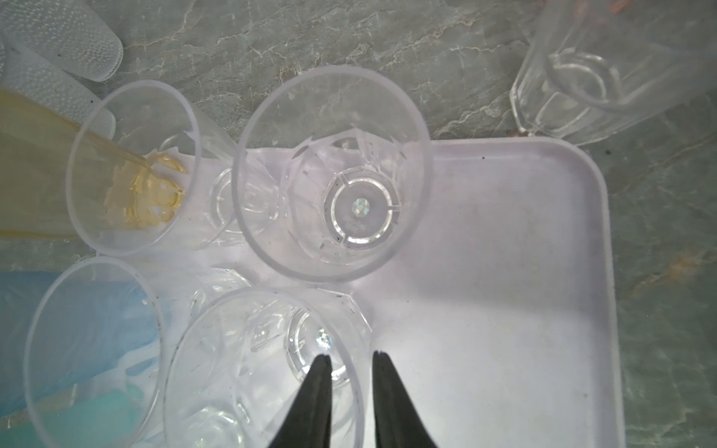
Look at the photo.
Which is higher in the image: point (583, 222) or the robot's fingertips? point (583, 222)
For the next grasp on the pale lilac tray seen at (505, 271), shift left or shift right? right
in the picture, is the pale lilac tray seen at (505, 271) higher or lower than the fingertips higher
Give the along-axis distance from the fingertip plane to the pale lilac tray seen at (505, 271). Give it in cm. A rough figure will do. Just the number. 7
